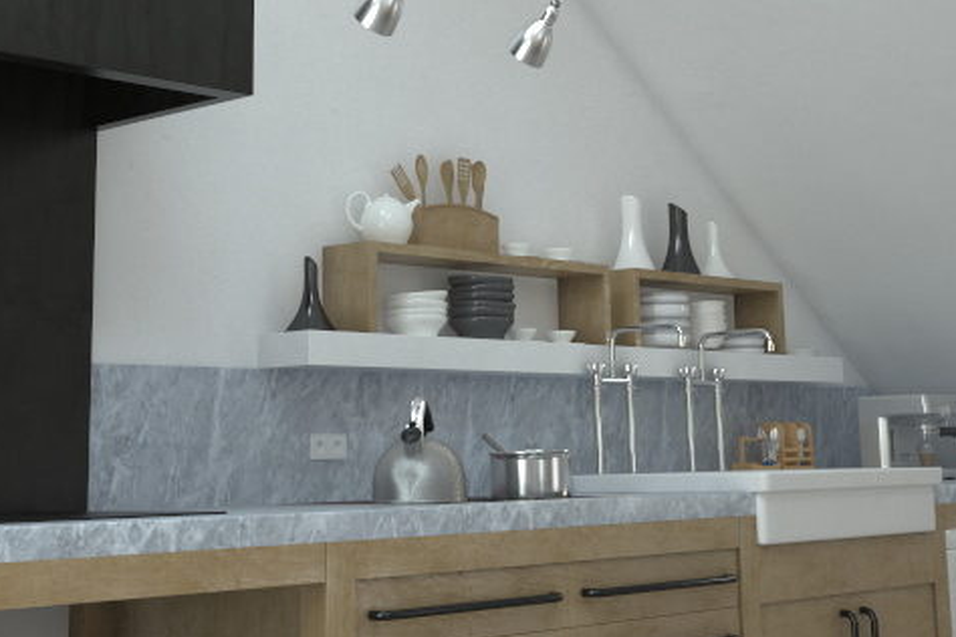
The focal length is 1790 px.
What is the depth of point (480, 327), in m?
5.49
